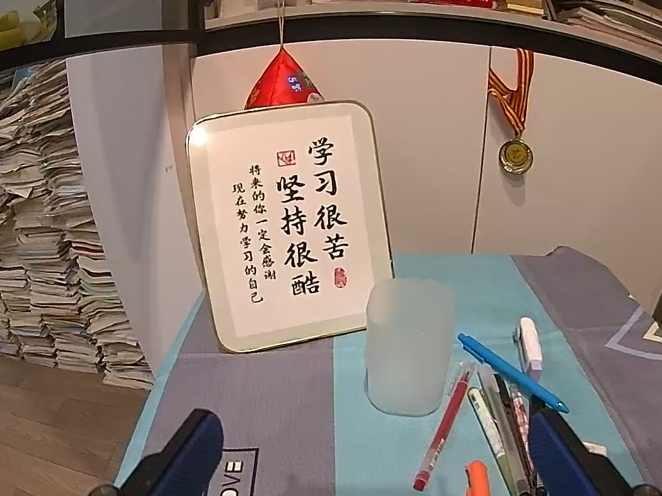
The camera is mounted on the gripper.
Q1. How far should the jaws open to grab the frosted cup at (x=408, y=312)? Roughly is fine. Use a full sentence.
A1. The real width of the frosted cup at (x=408, y=312) is roughly 6 centimeters.

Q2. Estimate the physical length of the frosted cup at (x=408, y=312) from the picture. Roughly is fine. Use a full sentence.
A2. The true length of the frosted cup at (x=408, y=312), not its pixel size, is 11 centimeters.

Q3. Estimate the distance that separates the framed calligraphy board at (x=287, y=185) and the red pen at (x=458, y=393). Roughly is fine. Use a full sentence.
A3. Going straight from the framed calligraphy board at (x=287, y=185) to the red pen at (x=458, y=393) covers 26 centimeters.

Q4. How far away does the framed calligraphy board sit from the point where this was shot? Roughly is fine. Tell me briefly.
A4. The depth of the framed calligraphy board is 37 centimeters.

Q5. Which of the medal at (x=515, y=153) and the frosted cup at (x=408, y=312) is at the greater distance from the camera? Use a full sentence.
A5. Of the pair the medal at (x=515, y=153) and the frosted cup at (x=408, y=312), the one farther out is the medal.

